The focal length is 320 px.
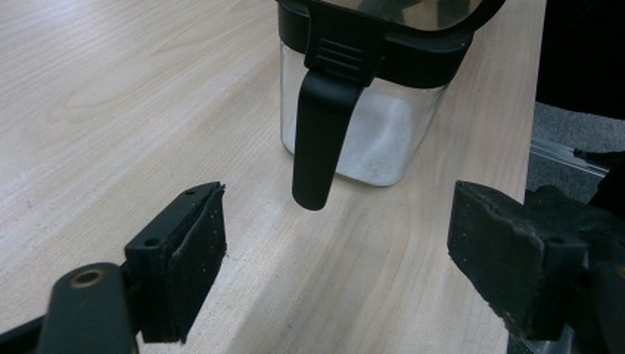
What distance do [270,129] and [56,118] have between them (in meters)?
0.13

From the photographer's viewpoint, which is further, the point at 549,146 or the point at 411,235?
the point at 549,146

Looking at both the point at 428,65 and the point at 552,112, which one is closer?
the point at 428,65

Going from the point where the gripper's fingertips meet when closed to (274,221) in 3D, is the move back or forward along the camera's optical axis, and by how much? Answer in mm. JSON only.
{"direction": "forward", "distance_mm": 44}

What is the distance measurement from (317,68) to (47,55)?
0.757 feet

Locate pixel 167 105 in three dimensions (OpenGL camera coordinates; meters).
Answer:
(-0.093, 0.046, -0.203)

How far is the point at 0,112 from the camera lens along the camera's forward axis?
0.19 m

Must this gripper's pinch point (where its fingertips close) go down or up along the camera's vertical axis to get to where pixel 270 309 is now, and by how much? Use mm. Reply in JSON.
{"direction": "down", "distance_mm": 47}

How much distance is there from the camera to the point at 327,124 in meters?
0.11

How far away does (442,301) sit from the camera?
0.454 feet

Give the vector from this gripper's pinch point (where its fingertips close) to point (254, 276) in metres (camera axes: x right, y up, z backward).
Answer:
(-0.035, -0.036, -0.026)

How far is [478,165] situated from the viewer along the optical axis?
0.19 meters

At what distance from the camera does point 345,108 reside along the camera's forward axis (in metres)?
0.10

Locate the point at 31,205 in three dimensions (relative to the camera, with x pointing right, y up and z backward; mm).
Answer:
(-135, -14, -153)

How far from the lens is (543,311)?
0.07 metres

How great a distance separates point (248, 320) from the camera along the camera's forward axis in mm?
129

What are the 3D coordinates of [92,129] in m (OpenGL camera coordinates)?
(-0.129, 0.028, -0.186)

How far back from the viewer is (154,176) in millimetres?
168

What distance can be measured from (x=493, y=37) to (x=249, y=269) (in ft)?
0.96

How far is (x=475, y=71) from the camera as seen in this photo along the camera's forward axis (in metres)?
0.25

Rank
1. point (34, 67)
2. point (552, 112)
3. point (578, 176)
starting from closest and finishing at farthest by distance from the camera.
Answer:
1. point (34, 67)
2. point (578, 176)
3. point (552, 112)

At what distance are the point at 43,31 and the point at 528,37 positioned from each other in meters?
0.41

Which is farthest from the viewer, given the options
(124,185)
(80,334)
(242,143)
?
(242,143)

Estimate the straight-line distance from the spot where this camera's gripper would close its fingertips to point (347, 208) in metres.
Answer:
0.05

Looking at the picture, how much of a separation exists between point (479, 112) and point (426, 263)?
0.414 ft

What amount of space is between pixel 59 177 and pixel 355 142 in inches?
5.99

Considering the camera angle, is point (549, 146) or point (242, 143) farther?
point (549, 146)
